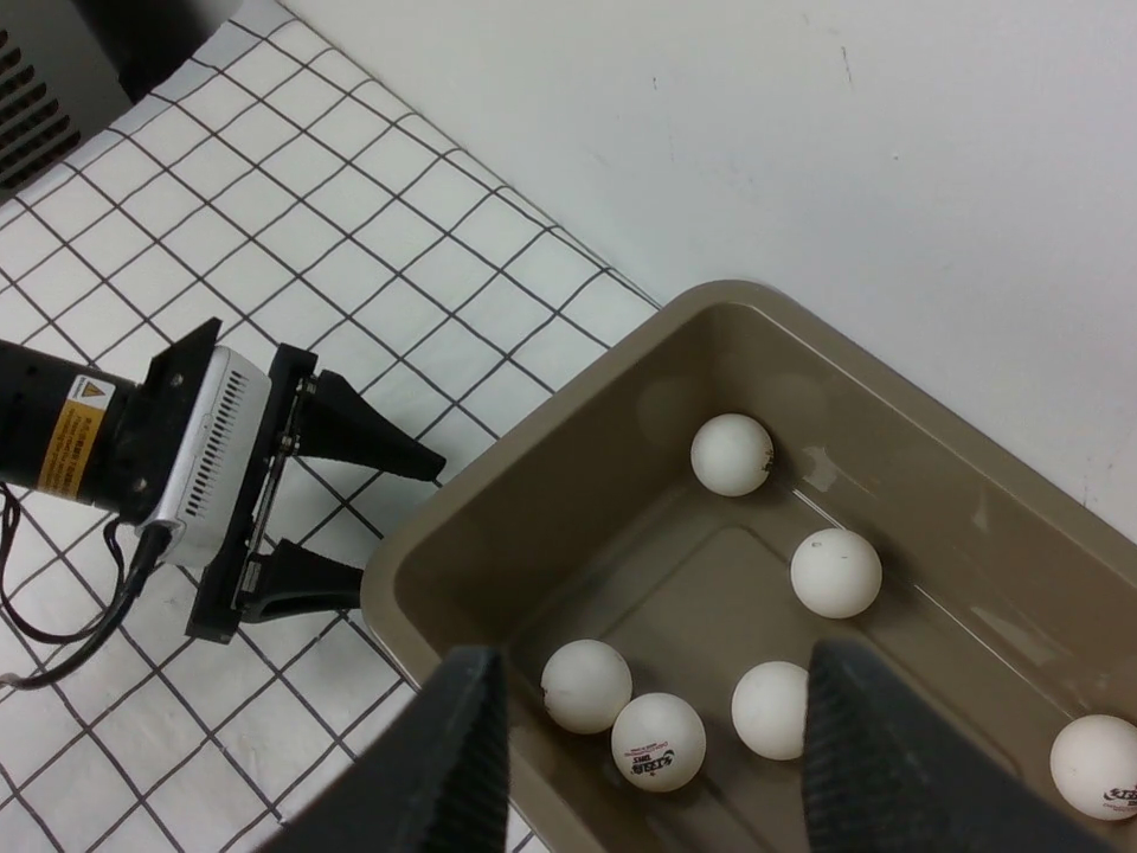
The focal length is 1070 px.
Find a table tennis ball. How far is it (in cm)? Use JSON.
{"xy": [585, 677], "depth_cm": 45.7}
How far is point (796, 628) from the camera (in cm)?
50.0
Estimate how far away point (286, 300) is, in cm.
64.0
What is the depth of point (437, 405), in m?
0.589
